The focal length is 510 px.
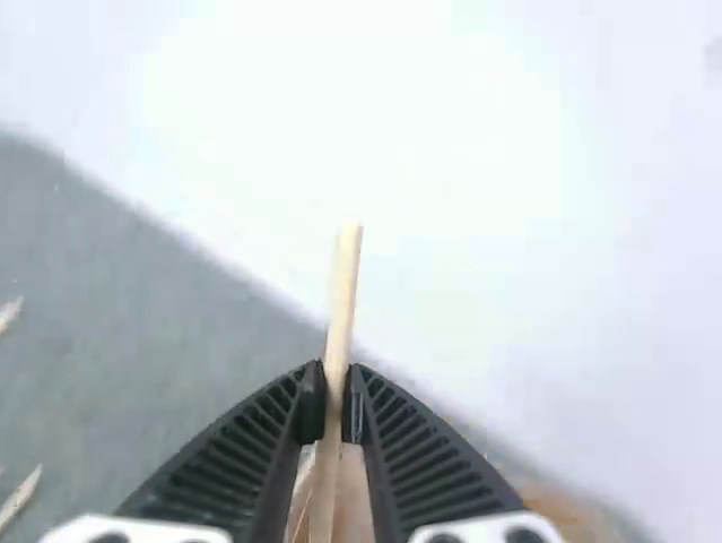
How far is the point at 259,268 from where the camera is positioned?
0.573 metres

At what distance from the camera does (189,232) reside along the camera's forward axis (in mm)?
593

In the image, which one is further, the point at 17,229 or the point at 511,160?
the point at 17,229

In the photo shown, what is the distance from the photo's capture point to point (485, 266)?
0.460 m

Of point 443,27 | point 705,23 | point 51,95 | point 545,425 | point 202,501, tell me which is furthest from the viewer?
point 51,95

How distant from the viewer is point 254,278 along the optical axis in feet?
1.891

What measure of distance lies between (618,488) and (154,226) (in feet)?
1.837

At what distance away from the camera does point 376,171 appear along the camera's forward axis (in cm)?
47.0

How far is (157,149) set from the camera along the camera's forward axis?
0.561 metres

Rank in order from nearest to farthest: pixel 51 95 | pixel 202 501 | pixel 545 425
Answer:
1. pixel 202 501
2. pixel 545 425
3. pixel 51 95

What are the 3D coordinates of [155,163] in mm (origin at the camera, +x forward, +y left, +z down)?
(569, 229, -120)

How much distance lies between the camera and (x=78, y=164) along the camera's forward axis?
62.1 centimetres

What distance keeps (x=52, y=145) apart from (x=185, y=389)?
0.379 metres

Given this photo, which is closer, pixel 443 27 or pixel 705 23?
pixel 705 23

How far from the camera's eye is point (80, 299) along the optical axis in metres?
0.497

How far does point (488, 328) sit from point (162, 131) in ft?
1.295

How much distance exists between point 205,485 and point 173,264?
0.518 metres

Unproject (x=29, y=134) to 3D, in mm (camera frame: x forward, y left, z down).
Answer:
(652, 423, -176)

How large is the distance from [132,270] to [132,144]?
0.145m

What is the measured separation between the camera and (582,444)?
48.5 centimetres

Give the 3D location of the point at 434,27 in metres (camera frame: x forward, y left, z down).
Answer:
(0.406, -0.058, -0.192)

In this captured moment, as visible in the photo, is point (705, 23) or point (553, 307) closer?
point (705, 23)

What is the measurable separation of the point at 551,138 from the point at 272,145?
0.256m
